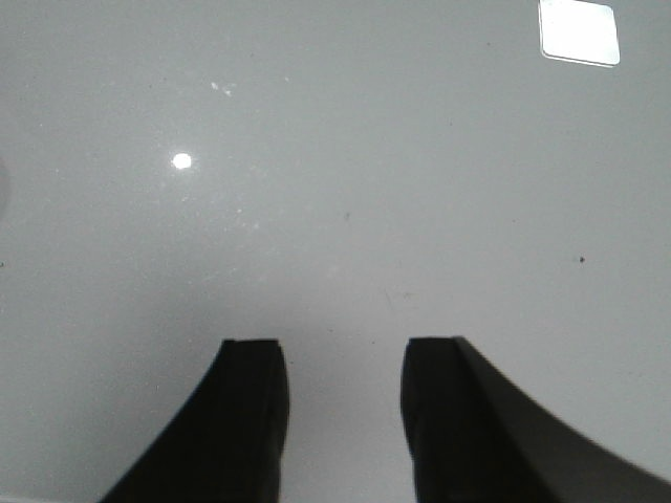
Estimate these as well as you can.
Okay, the spot at pixel (431, 244) versus the spot at pixel (396, 453): which one's closer to the camera? Answer: Between the spot at pixel (431, 244) and the spot at pixel (396, 453), the one closer to the camera is the spot at pixel (396, 453).
Where along the depth axis is the spot at pixel (187, 56), counting from the camera? Answer: The photo places the spot at pixel (187, 56) at a depth of 36.7 cm.
Give me the depth of the spot at pixel (569, 264). Answer: The z-distance from the camera to the spot at pixel (569, 264) is 32.7 cm.
The spot at pixel (569, 264) to the spot at pixel (645, 347), how far? Answer: distance from the spot at pixel (569, 264) to the spot at pixel (645, 347) is roughly 6.3 cm
which is deeper the spot at pixel (279, 366) or the spot at pixel (171, 354) Answer: Of the spot at pixel (279, 366) and the spot at pixel (171, 354), the one sitting further away is the spot at pixel (171, 354).
Give me the depth of the spot at pixel (645, 347). Answer: Along the camera's viewing axis, the spot at pixel (645, 347) is 30.9 cm out.
what's the real distance the spot at pixel (171, 354) to the spot at pixel (279, 366) Answer: From the spot at pixel (171, 354) to the spot at pixel (279, 366) it is 19.7 cm.
